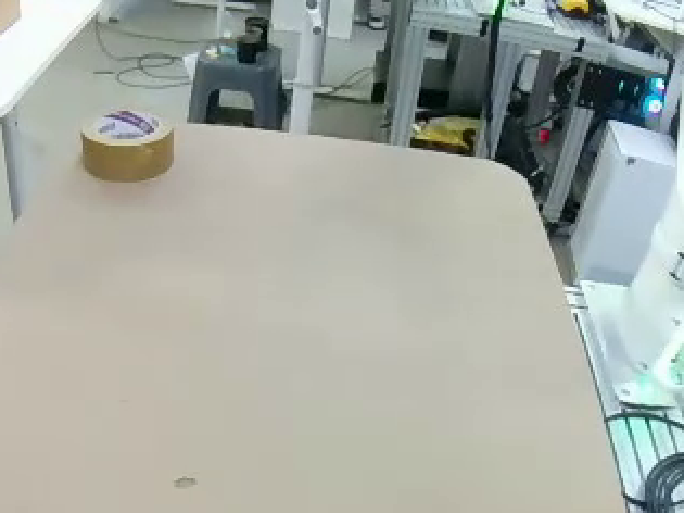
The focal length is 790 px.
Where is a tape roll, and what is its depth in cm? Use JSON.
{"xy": [124, 146], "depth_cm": 86.4}
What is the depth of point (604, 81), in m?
2.156
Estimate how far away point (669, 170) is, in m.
1.978
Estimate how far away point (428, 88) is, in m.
2.797
